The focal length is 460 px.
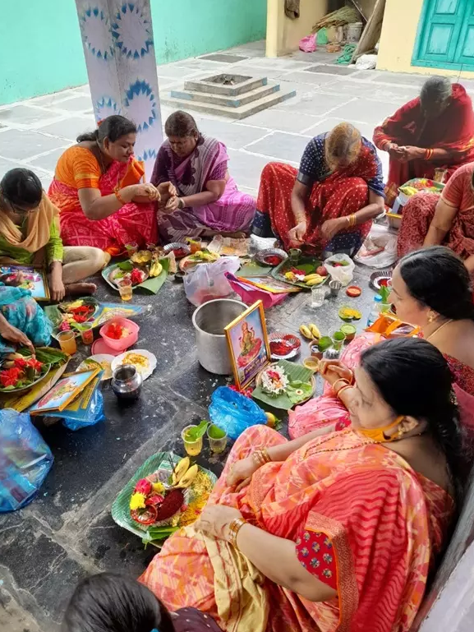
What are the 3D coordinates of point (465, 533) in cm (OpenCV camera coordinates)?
(51, 49, 103)

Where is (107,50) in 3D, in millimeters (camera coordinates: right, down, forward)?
(-1238, -2532, 4366)

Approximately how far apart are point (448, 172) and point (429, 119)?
55 cm

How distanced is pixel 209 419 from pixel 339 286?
5.52 feet

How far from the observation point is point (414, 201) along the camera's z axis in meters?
3.75

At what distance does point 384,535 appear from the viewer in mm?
1165

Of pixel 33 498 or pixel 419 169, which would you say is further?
pixel 419 169

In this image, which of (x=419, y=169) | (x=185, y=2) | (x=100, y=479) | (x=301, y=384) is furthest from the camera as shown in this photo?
(x=185, y=2)

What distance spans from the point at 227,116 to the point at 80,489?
7508 millimetres

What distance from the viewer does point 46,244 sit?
359 centimetres

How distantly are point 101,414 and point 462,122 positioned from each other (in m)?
4.20

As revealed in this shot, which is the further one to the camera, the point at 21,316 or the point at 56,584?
the point at 21,316

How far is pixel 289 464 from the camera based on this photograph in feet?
5.41

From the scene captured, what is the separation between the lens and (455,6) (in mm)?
9811

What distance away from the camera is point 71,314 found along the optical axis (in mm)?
3448

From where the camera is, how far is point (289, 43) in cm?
1345

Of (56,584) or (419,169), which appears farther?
(419,169)

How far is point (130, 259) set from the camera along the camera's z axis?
4.18 metres

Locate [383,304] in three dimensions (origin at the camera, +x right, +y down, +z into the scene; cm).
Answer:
(106, -8, 333)

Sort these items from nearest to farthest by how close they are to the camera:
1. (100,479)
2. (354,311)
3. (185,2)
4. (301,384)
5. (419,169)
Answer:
(100,479) < (301,384) < (354,311) < (419,169) < (185,2)

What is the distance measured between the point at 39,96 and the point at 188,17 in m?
5.11

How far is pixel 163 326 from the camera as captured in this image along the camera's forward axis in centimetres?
348

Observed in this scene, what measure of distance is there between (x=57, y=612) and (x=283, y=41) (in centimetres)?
1459
